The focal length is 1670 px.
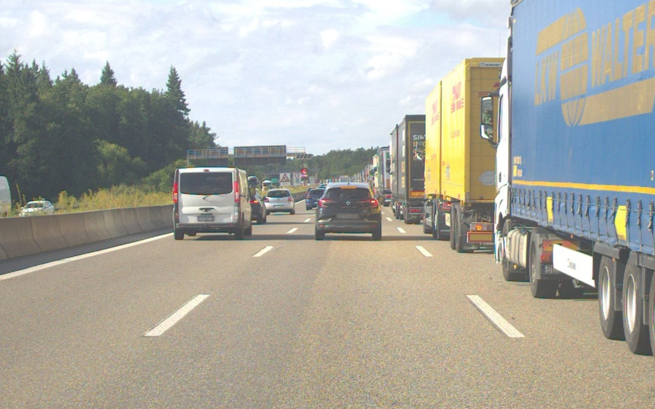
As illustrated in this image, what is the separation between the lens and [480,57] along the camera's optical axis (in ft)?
109

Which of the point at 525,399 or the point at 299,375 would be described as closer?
the point at 525,399

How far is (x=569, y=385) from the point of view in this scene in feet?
41.4

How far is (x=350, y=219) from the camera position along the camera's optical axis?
142ft

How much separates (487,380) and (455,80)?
29.4 m

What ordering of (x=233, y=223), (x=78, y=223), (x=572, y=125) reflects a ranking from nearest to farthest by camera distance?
(x=572, y=125), (x=78, y=223), (x=233, y=223)

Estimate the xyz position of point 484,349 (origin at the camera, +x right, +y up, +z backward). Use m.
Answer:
(1.42, -1.30, -15.07)

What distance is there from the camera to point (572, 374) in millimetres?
13147

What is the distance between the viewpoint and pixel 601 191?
16.7 metres

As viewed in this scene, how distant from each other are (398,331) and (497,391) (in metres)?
5.14

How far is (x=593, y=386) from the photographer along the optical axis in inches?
489

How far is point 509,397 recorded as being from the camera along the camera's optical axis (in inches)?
469

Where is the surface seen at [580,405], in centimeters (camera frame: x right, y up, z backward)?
(172, -136, -1135)

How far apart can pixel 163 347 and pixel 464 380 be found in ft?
11.8

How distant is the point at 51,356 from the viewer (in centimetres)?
1488

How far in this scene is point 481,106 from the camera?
33.1 m

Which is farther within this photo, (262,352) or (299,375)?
(262,352)

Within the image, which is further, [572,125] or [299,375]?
[572,125]

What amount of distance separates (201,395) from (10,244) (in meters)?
21.4

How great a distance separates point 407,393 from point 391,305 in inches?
334

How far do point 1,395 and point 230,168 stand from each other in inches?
1269

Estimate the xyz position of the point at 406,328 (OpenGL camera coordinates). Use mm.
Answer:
(832, -1295, -17500)

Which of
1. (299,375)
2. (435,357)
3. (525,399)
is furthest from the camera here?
(435,357)
